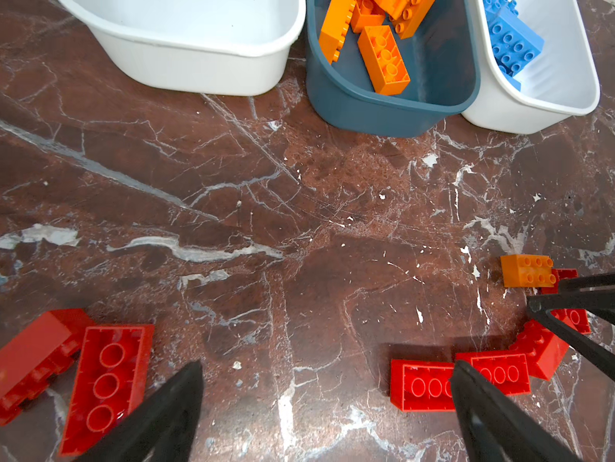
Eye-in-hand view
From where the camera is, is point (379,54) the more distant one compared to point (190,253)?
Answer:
Yes.
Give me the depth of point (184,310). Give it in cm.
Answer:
Maybe 20.2 cm.
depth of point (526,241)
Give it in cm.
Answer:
Depth: 28.6 cm.
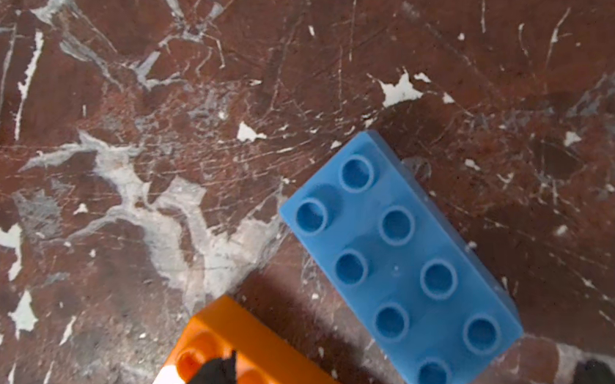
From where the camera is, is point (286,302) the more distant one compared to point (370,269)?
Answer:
Yes.
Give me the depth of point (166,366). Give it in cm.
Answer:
Maybe 15.5 cm.
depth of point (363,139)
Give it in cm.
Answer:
Depth: 12.9 cm.
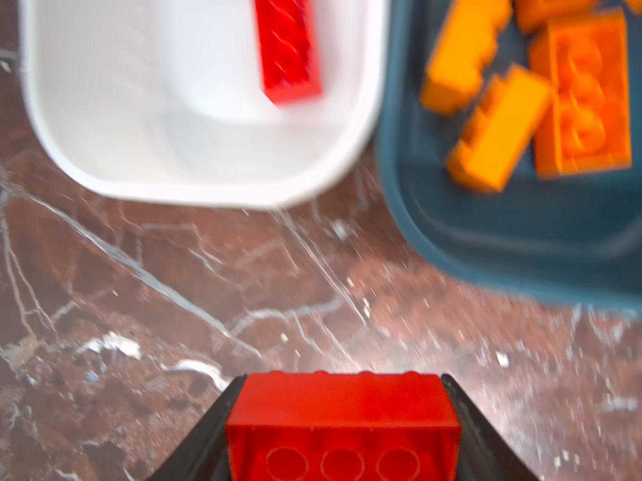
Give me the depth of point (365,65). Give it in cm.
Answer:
Maybe 10.2 cm.
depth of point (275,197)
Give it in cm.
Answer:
Depth: 11.2 cm.
